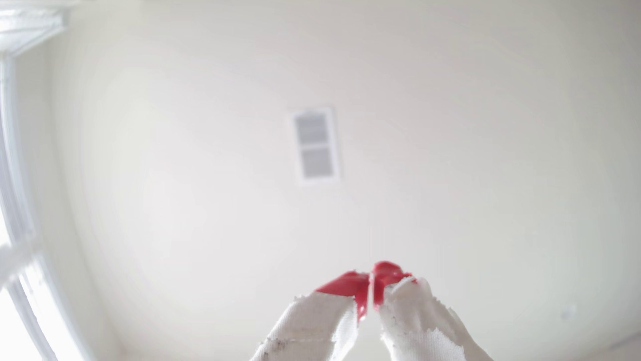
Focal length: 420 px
- Estimate how far from the lens the point at (145, 93) is.
- Approx. 1056mm
- What distance is the point at (429, 51) from the camera at?
- Approx. 983mm
- between the point at (619, 207) and the point at (596, 30) which is further from camera
- The point at (619, 207)
- distance the point at (422, 166) and the point at (539, 212)
- Approx. 399mm
- Estimate the camera's range to the point at (238, 127).
- Approx. 1084mm
